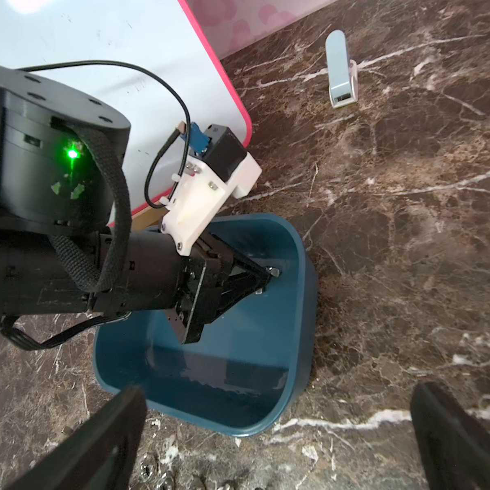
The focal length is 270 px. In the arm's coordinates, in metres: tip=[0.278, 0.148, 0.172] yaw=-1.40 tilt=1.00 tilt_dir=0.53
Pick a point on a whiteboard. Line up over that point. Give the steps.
Whiteboard: pixel (13, 33)
Going straight down, the gripper lands at: (367, 394)
Error right in the picture ≈ -0.237 m
Error up in the picture ≈ 0.279 m
Picture right, in the arm's axes = (cos(yaw), sin(yaw)) = (cos(-1.40), sin(-1.40)) = (0.170, -0.985)
Picture up, in the arm's axes = (-sin(yaw), cos(yaw)) = (0.985, 0.170)
Move = error right × picture right + error up × picture up = -0.237 × (0.170, -0.985) + 0.279 × (0.985, 0.170) = (0.235, 0.281) m
New position = tip + move = (0.278, 0.148) + (0.235, 0.281) = (0.513, 0.429) m
Length of the move = √(0.235² + 0.281²) = 0.366 m
Lined up before the move (within 0.02 m)? 0.366 ≥ 0.02, so no
